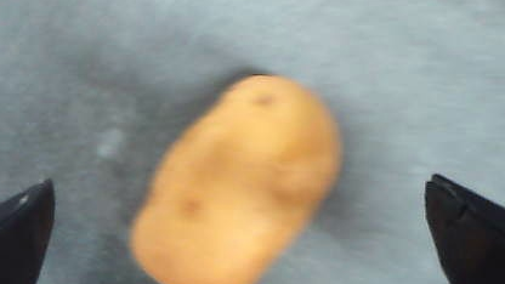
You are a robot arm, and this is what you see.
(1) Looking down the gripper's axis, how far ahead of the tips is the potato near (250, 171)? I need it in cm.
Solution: 6.6 cm forward.
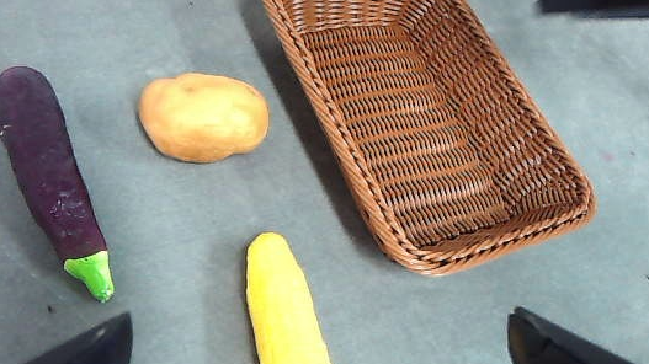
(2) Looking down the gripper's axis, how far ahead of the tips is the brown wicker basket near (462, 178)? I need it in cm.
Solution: 35.0 cm forward.
